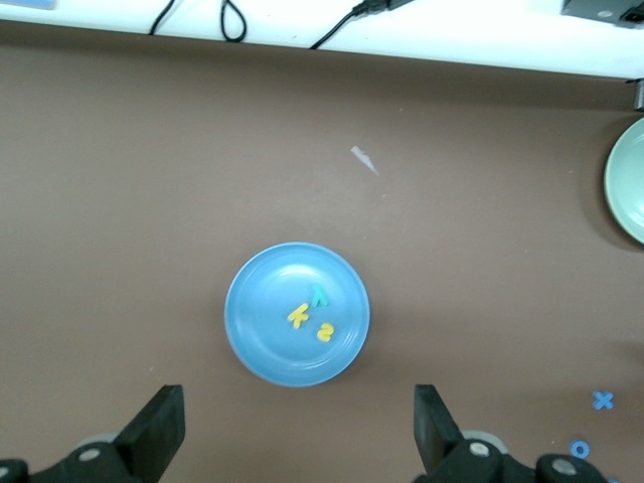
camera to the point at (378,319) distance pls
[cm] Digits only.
55.8
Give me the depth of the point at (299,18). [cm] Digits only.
52.8
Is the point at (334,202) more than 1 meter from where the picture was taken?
no
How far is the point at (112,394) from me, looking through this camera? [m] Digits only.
0.562
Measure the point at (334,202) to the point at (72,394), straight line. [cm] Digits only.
47.2
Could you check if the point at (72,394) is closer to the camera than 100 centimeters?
yes
